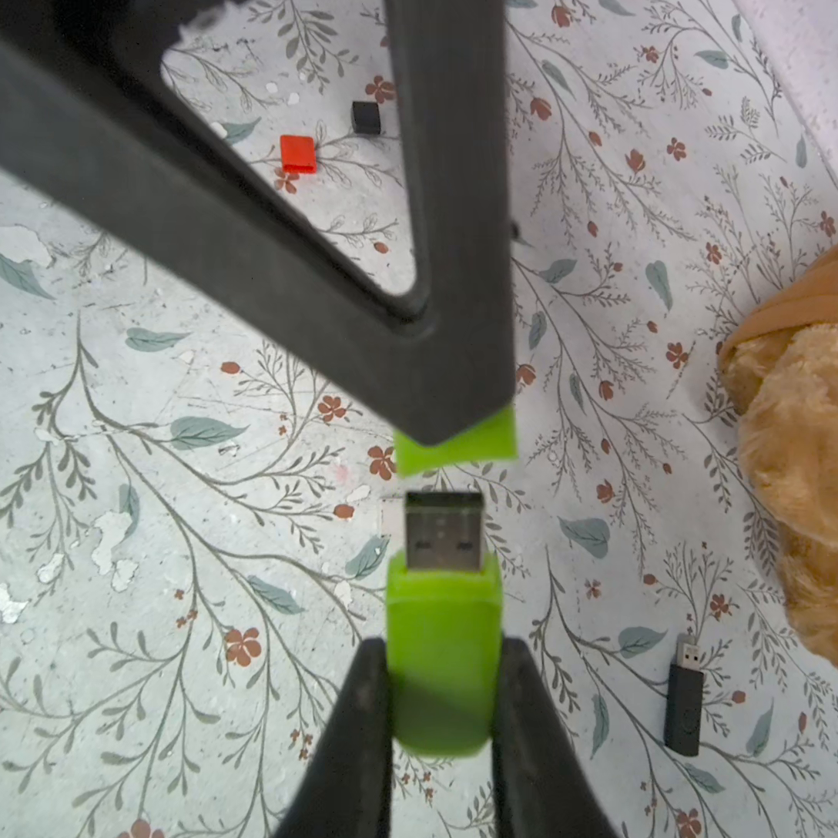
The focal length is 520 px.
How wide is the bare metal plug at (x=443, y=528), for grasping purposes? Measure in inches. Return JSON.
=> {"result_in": 0.5}
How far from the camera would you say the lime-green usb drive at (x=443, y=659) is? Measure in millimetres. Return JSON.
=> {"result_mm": 85}
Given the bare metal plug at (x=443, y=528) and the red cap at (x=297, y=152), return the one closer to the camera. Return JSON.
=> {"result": "bare metal plug"}
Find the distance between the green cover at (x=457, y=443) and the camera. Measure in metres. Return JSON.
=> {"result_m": 0.071}
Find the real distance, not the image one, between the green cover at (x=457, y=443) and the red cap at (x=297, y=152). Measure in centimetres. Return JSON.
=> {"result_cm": 24.1}
